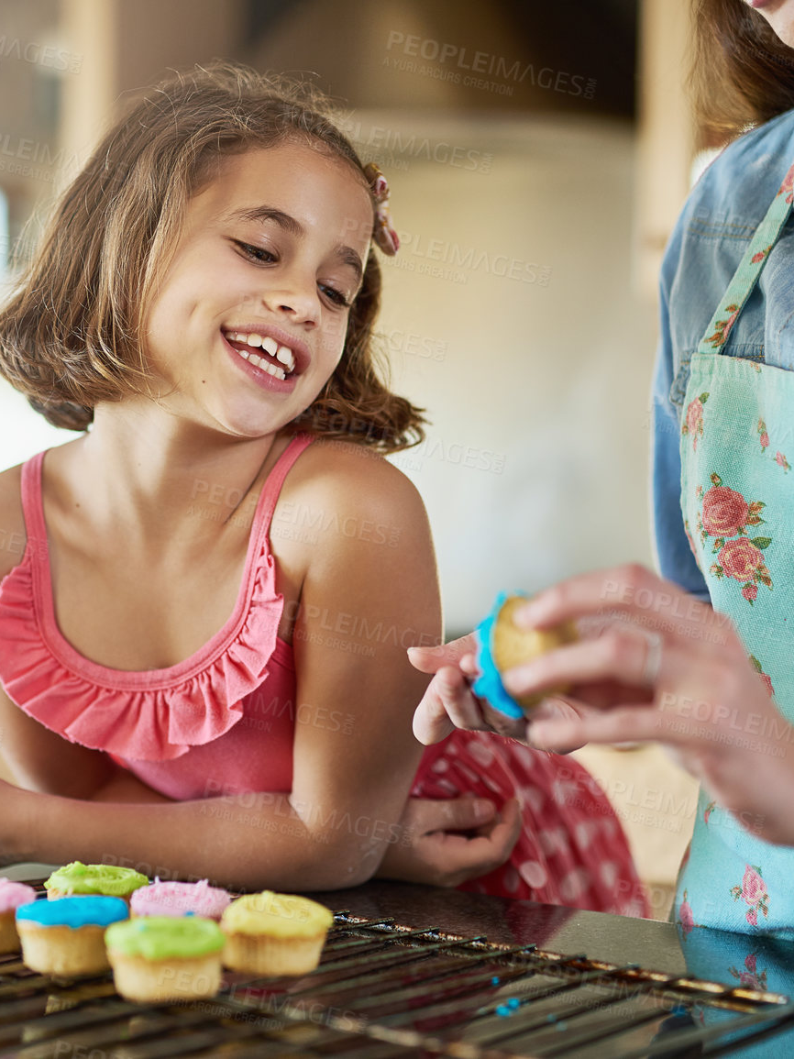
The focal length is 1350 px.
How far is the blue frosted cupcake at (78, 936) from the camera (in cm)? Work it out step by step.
Edge pixels: (14, 916), (128, 916)
Real span ≈ 6.2 cm
Apparent span = 128 - 14 = 114 px
Distance = focal length · real span / apparent span = 1350 · 6.2 / 114 = 73.4 cm
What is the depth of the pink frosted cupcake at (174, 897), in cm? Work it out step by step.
Edge pixels: (131, 896), (230, 900)
Real span ≈ 6.0 cm
Apparent span = √((230 - 131)² + (900 - 896)²) = 99 px
Distance = focal length · real span / apparent span = 1350 · 6.0 / 99 = 81.8 cm
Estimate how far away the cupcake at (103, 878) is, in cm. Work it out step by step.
Edge pixels: (45, 882), (149, 879)
Real span ≈ 6.7 cm
Apparent span = √((149 - 45)² + (882 - 879)²) = 104 px
Distance = focal length · real span / apparent span = 1350 · 6.7 / 104 = 87.0 cm
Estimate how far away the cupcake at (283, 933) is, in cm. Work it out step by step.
Edge pixels: (220, 923), (332, 923)
Real span ≈ 6.2 cm
Apparent span = 332 - 220 = 112 px
Distance = focal length · real span / apparent span = 1350 · 6.2 / 112 = 74.7 cm
